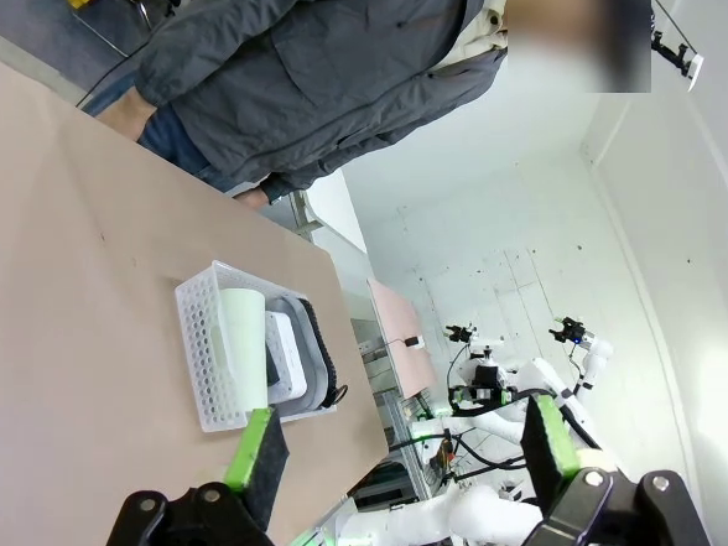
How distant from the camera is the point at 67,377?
13.57 inches

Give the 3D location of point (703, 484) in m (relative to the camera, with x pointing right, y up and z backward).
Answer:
(2.760, -1.723, -2.597)

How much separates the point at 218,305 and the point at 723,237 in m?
2.791

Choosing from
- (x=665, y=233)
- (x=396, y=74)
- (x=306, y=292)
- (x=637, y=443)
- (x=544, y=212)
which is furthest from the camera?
(x=544, y=212)

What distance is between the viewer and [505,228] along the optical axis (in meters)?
3.921

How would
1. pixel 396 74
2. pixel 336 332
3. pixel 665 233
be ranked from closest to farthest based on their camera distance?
pixel 396 74
pixel 336 332
pixel 665 233

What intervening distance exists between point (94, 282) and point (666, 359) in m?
3.901

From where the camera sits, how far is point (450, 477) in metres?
2.579

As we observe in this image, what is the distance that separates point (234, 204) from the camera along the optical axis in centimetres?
81.8

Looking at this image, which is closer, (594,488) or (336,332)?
(594,488)

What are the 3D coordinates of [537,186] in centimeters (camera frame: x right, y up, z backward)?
(159.5, 79.8, -386.6)

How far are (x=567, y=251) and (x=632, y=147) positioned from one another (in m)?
1.121

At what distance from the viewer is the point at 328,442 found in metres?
0.835

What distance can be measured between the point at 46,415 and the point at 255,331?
0.305m

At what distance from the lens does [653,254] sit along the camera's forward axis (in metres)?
3.006

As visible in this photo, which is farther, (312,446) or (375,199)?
(375,199)

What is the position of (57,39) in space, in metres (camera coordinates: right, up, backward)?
(-1.311, 0.999, -1.408)

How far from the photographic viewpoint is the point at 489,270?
12.854 ft

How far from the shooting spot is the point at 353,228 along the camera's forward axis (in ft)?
6.445

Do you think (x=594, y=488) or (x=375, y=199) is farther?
(x=375, y=199)

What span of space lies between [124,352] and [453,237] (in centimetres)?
385.6

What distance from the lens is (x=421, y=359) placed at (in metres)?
2.933

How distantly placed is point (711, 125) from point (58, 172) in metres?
2.788
